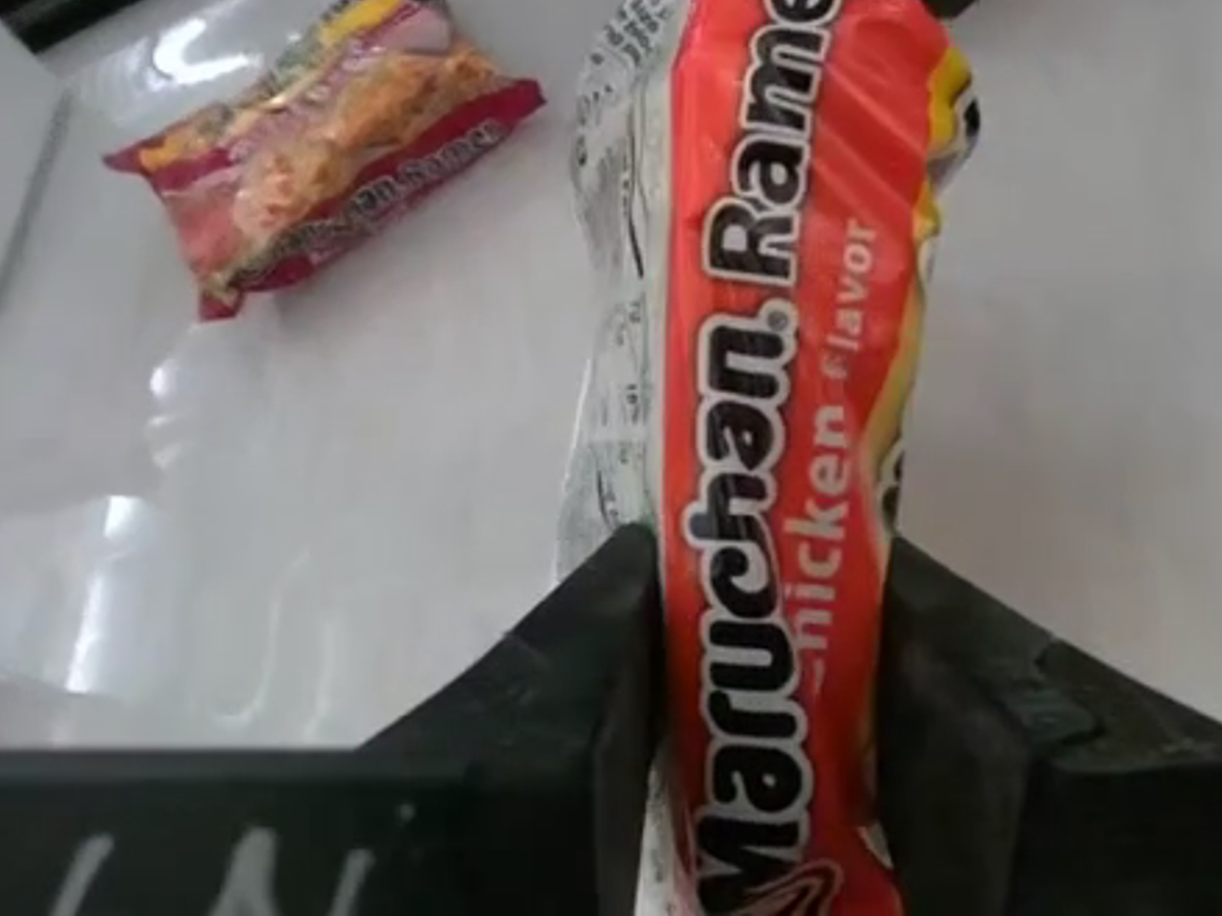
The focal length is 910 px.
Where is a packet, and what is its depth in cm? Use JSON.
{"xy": [285, 174], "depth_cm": 29.1}
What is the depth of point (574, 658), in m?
0.073
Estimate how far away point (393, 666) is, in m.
0.224
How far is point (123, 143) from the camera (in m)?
0.424
